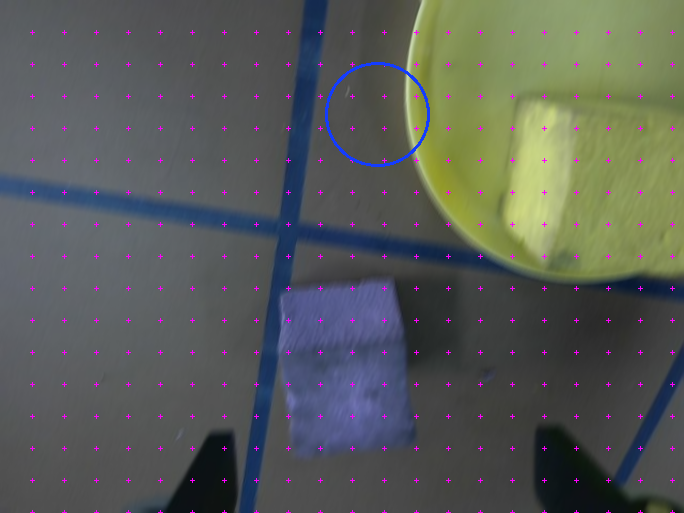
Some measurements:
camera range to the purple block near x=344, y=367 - 22 cm
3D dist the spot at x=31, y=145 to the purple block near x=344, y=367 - 18 cm
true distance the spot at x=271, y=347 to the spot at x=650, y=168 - 20 cm
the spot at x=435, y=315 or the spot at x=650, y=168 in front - the spot at x=650, y=168
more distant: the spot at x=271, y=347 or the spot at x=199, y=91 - the spot at x=271, y=347
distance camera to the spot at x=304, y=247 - 26 cm
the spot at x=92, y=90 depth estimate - 23 cm
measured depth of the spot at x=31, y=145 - 24 cm
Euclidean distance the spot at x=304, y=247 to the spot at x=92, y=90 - 12 cm
